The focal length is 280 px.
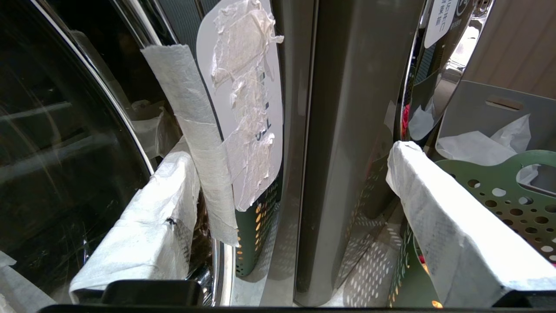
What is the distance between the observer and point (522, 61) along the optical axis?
0.62m

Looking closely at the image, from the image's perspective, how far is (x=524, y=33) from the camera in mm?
594

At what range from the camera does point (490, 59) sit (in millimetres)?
641

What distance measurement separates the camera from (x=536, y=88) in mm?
639

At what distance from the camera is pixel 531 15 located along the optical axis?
0.57 metres
